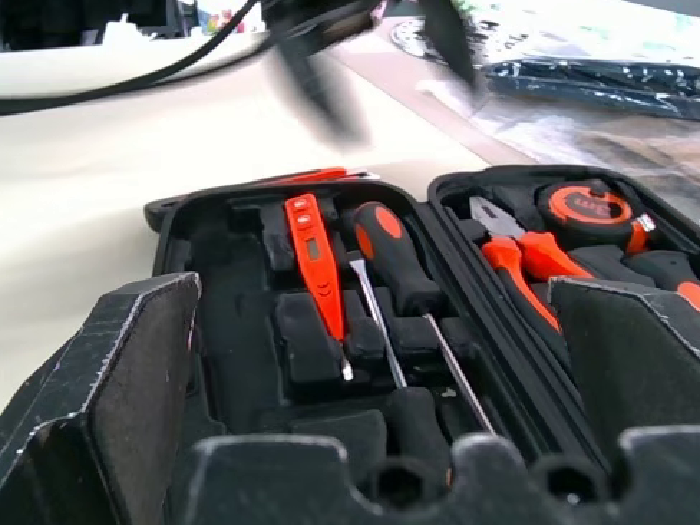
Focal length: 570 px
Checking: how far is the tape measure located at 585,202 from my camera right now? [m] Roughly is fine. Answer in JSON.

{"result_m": 0.33}

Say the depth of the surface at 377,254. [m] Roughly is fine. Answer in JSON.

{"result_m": 0.28}

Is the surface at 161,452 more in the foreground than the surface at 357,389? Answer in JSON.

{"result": true}

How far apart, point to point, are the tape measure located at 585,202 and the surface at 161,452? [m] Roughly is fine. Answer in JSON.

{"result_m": 0.31}

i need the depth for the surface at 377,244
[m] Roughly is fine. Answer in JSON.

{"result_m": 0.29}

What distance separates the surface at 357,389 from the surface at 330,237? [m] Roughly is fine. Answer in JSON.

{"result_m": 0.10}

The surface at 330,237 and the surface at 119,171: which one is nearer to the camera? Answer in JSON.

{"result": "surface at 330,237"}

